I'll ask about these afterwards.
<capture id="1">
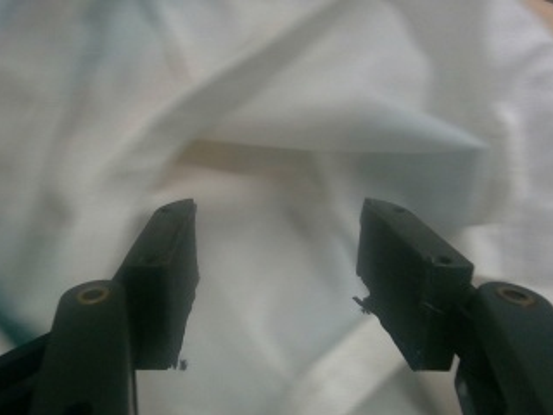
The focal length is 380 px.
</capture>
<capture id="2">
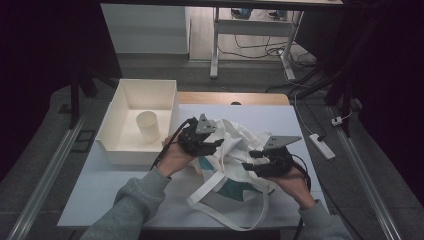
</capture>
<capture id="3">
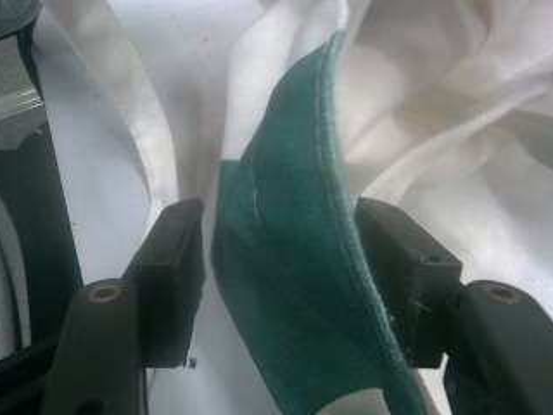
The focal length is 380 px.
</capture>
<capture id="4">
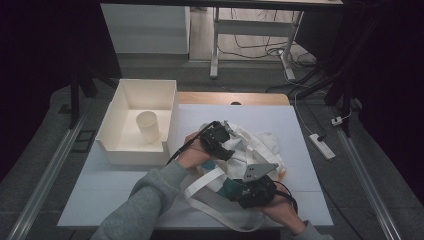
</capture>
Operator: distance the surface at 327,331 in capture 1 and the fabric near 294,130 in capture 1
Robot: 11.8 centimeters
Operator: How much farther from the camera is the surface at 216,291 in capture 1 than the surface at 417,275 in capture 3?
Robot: 14.0 centimeters
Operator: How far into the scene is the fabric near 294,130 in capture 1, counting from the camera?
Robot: 23.1 centimeters
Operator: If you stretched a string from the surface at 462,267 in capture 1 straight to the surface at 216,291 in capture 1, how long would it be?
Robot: 16.1 centimeters
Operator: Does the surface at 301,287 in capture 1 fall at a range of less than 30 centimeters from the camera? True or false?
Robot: true
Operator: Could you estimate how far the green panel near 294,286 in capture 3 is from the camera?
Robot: 8.7 centimeters
